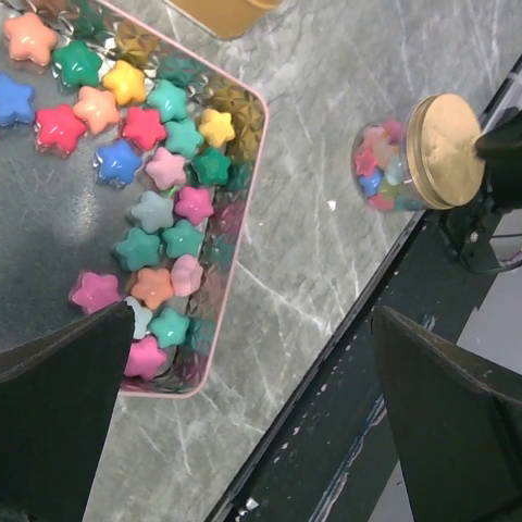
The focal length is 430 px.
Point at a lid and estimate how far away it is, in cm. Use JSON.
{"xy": [447, 124], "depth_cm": 30.6}
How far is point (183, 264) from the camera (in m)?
0.244
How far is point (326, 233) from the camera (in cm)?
33.3
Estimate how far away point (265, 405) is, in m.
0.301
